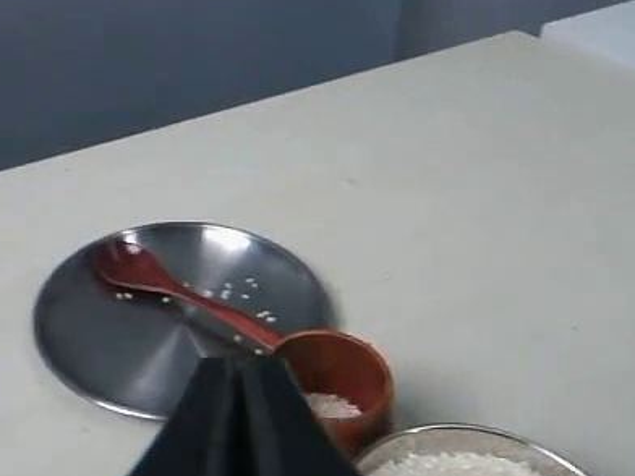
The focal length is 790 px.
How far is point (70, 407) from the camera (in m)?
0.491
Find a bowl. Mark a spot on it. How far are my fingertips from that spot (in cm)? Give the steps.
Where the fingertips would meet: pixel (242, 417), depth ≈ 12.0 cm
Bowl: pixel (328, 361), depth ≈ 44.9 cm
Forward = object depth - fingertip depth = 44.9 - 12.0 = 32.9 cm
Right of the fingertips ≈ 5.3 cm
Down from the fingertips ≈ 5.7 cm
Distance = √(forward² + right² + down²) = √(32.9² + 5.3² + 5.7²) = 33.8 cm
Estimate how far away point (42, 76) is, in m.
0.934
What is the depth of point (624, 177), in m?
0.745
